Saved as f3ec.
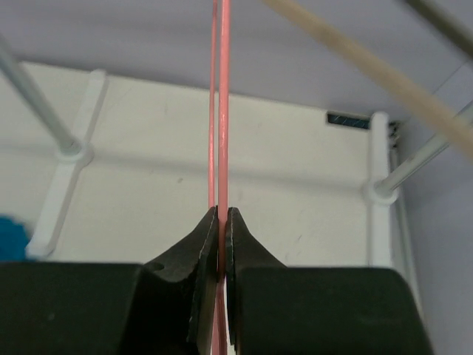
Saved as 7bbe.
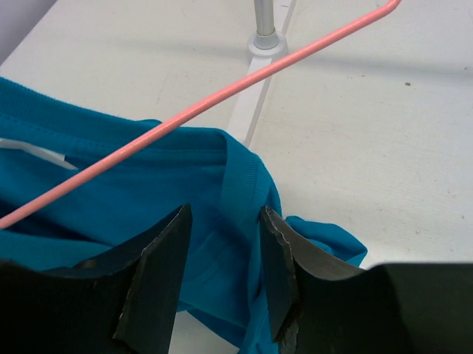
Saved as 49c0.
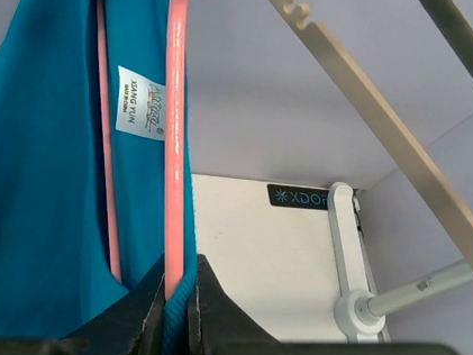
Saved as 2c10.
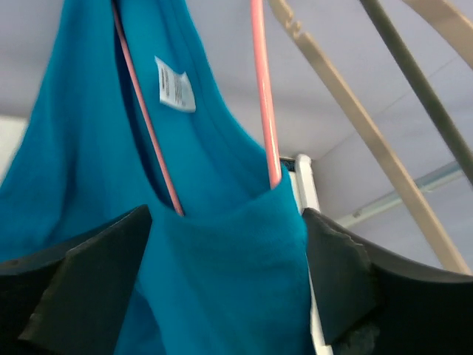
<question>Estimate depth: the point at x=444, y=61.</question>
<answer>47.8 cm</answer>
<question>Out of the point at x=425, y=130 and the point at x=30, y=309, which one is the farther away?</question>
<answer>The point at x=425, y=130</answer>
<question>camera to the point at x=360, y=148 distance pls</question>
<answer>61.8 cm</answer>
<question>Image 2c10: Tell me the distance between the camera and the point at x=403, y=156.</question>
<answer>52.6 cm</answer>
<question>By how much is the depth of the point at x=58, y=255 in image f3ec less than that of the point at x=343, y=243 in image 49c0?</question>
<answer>15.4 cm</answer>
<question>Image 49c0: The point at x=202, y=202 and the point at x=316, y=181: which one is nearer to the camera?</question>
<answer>The point at x=202, y=202</answer>
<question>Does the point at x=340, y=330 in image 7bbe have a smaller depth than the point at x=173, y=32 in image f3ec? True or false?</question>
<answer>True</answer>
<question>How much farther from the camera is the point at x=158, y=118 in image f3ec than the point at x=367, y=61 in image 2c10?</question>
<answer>12.9 cm</answer>
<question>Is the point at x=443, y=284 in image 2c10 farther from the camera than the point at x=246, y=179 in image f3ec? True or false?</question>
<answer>False</answer>
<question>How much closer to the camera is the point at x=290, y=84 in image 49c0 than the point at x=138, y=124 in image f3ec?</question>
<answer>9.7 cm</answer>
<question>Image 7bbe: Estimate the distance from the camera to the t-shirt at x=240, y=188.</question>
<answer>14.7 cm</answer>
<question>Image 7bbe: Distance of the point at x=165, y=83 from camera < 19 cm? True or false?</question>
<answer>False</answer>
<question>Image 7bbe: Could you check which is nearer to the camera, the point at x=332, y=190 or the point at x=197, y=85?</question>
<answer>The point at x=332, y=190</answer>
